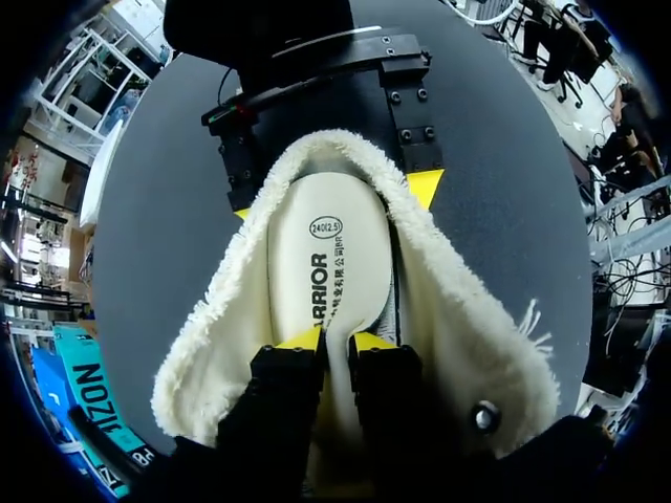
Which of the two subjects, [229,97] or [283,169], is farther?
[229,97]

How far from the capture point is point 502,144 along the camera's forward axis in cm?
12.4

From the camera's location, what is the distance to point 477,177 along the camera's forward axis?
12.5 cm

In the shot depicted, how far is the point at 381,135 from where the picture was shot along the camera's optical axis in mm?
141

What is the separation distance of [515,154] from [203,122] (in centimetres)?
22.1

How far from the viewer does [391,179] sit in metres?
0.084

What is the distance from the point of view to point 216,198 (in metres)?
0.159

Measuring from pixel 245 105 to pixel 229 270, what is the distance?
92mm

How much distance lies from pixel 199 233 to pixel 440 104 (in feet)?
0.732

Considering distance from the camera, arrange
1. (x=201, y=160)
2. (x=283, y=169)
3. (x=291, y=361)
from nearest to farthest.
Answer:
(x=291, y=361), (x=283, y=169), (x=201, y=160)

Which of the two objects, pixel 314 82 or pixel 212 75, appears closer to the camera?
pixel 314 82

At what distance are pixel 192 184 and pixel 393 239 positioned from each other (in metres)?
0.182

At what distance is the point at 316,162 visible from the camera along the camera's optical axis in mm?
105

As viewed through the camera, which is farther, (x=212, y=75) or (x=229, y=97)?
(x=212, y=75)

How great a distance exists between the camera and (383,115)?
0.472 ft

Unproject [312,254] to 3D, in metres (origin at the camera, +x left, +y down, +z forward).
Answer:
(0.012, 0.004, 0.106)

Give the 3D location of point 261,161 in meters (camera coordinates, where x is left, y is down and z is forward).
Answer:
(0.046, -0.051, 0.121)

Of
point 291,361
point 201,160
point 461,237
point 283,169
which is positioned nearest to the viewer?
point 291,361

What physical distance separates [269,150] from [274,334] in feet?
0.436

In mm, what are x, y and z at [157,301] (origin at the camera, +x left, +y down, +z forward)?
(175, 53, 158)

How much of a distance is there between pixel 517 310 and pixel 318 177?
15.1 cm

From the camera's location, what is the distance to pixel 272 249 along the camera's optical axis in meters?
0.109

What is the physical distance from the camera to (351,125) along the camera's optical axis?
14.7cm
